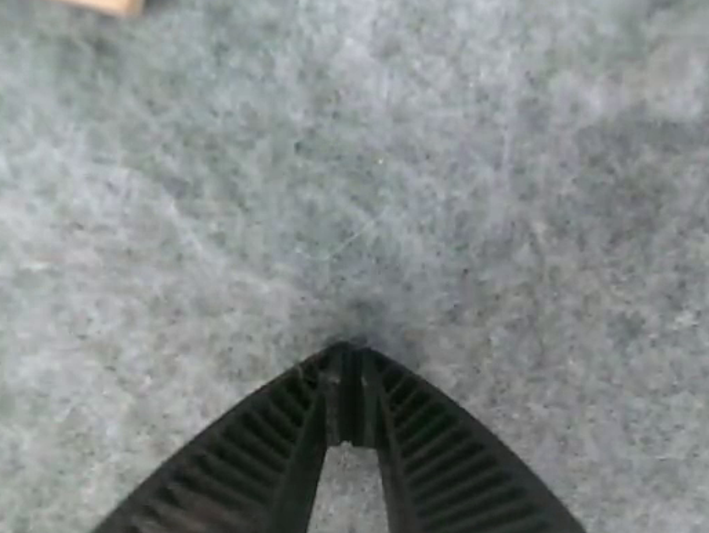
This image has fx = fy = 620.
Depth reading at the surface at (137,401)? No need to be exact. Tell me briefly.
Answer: Approximately 120 mm.
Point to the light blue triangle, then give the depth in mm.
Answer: I can't find the light blue triangle in this picture.
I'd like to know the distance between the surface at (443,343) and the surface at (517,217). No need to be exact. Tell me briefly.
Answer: My estimate is 28 mm.
